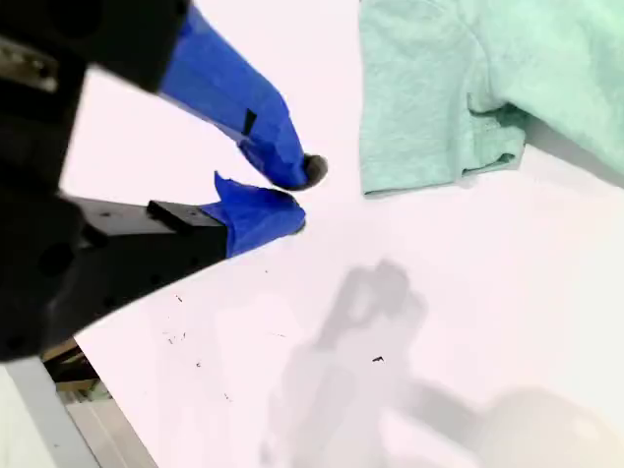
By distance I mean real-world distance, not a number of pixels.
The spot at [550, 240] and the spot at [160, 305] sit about 20.2cm from each other.
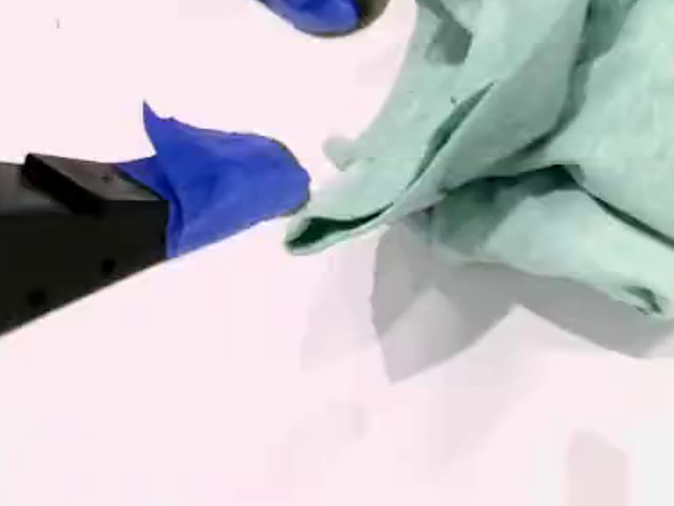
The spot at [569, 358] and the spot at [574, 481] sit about 3.1cm from each other.
